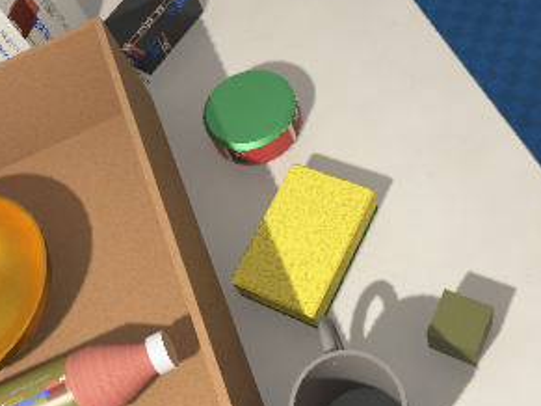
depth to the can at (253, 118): 63.9 centimetres
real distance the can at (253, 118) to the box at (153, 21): 17.6 centimetres
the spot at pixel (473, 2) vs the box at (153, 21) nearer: the box at (153, 21)
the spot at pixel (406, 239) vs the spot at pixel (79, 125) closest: the spot at pixel (406, 239)
